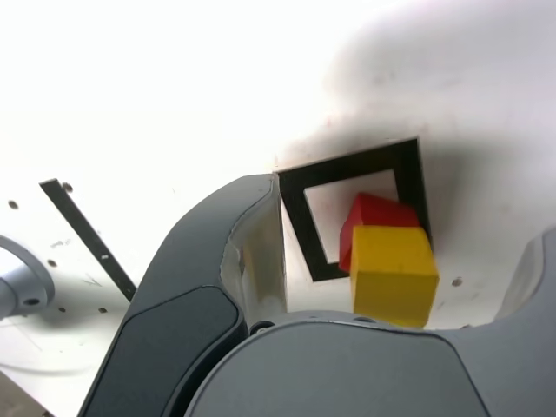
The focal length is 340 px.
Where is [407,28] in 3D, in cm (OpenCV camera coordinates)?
(7.0, -9.7, 17.9)

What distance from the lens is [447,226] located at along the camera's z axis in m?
0.24

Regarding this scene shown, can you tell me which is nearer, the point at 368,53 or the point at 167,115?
the point at 368,53

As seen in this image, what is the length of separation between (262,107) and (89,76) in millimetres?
116

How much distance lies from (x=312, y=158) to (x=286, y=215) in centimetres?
5.0

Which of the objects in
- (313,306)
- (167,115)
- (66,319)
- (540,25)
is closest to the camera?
(540,25)

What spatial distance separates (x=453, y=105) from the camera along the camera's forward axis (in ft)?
0.64

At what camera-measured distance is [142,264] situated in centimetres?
30.8

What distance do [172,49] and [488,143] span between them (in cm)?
20.0

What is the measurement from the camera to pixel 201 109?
0.22 meters

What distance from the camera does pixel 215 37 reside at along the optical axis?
0.20m

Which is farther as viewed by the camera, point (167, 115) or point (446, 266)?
point (446, 266)

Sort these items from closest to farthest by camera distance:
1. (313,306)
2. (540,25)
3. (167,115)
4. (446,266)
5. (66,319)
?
(540,25) < (167,115) < (446,266) < (313,306) < (66,319)

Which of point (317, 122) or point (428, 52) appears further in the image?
point (317, 122)

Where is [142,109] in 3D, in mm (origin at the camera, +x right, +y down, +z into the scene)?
(-89, -67, 227)

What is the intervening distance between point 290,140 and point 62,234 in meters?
0.23

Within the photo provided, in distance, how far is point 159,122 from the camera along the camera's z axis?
0.756 ft

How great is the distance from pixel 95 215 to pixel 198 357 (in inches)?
10.33

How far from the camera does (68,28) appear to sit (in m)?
0.20

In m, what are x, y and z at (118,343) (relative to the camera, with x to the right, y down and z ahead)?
(-0.031, 0.026, 0.066)

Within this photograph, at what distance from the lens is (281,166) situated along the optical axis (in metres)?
0.23

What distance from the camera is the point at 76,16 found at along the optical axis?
0.659 ft

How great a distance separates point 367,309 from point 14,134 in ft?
0.91
